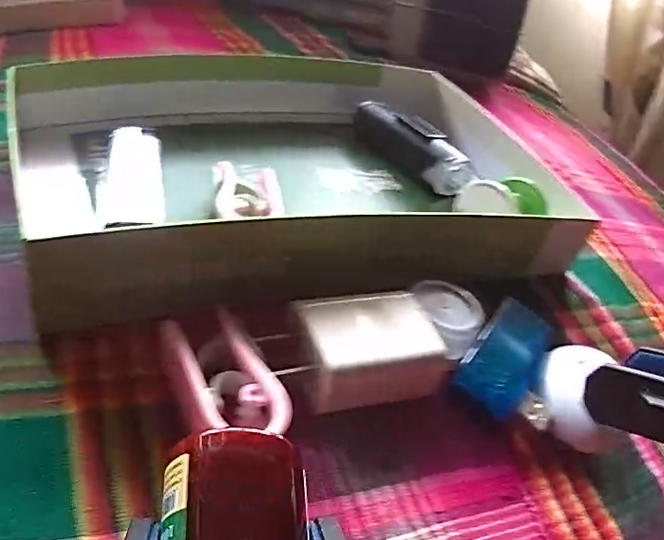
(1) Estimate depth: point 177,96. I need it in cm. Roughly is fine.
Solution: 27
(2) Are the camera and point 238,494 separated by more than 4.4 cm? Return a boolean.
Solution: true
(3) Depth of point 61,403 from the viewer (cm)? Roughly is fine.
Solution: 14
(4) closest to cam between point 53,198 and point 219,475?
Solution: point 219,475
(5) Quick one: depth of point 391,310 (cm)? Roughly is fine.
Solution: 17
